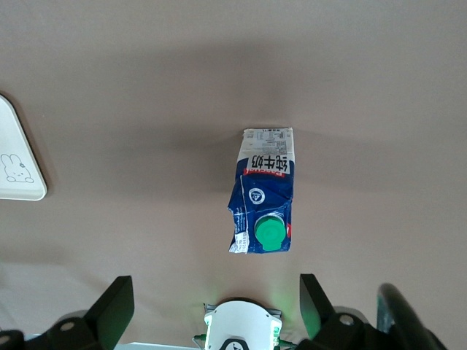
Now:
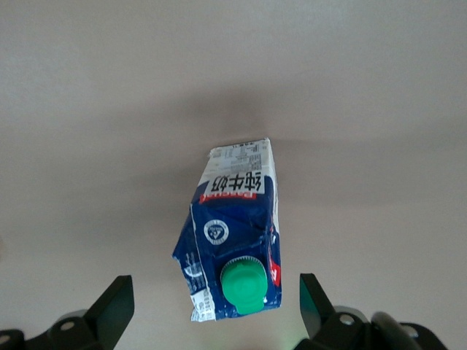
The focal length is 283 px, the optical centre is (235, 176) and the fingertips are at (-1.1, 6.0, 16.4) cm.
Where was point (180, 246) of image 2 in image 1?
[233, 201]
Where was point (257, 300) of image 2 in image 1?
[277, 243]
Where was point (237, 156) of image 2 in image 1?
[267, 139]
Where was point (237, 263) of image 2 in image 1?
[268, 218]
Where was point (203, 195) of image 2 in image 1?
[246, 168]
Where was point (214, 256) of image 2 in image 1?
[254, 211]
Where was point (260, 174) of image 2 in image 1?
[286, 159]
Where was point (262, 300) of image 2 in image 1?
[279, 244]
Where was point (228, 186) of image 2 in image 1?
[263, 164]
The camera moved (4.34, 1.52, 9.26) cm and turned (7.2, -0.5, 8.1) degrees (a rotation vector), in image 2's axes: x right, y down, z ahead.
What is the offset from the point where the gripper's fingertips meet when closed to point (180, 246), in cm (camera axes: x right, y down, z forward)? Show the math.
Same point in image 1: (233, 201)
Lens distortion: small
Corrected for the turn = (233, 201) rotated by (-7.2, 0.5, -8.1) degrees = (242, 237)
Shift in x = 242 − 180 = 62 px
Pixels from centre = 242 − 235 = 7 px
Depth = (focal length × move right − pixels from centre × move ahead) / shift = (283 × 4.34 − 7 × 9.26) / 62 = (1228.22 − 64.82) / 62 = 1163.4 / 62 = 18.8 cm
Right of the camera = (x − centre x) × depth / focal length = (180 − 235) × 18.8 / 283 = -3.7 cm
Down from the camera = (y − centre y) × depth / focal length = (246 − 176) × 18.8 / 283 = 4.7 cm
Offset = (right, down, depth) − fingertips = (-3.7, 4.7, 18.8) − (-1.1, 6.0, 16.4) = (-2.6, -1.3, 2.4) cm
Is that point where the fingertips would close? no
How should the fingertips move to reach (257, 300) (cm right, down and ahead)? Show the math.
Same point in image 1: (277, 243)
Lens distortion: small
Corrected for the turn = (277, 243) rotated by (-7.2, 0.5, -8.1) degrees = (293, 275)
Shift in x = 293 − 257 = 36 px
Pixels from centre = 293 − 235 = 58 px
Depth = (focal length × move right − pixels from centre × move ahead) / shift = (283 × 4.34 − 58 × 9.26) / 36 = (1228.22 − 537.08) / 36 = 691.14 / 36 = 19.2 cm
Right of the camera = (x − centre x) × depth / focal length = (257 − 235) × 19.2 / 283 = 1.5 cm
Down from the camera = (y − centre y) × depth / focal length = (300 − 176) × 19.2 / 283 = 8.4 cm
Offset = (right, down, depth) − fingertips = (1.5, 8.4, 19.2) − (-1.1, 6.0, 16.4) = (2.6, 2.4, 2.8) cm
Is that point where the fingertips would close? no
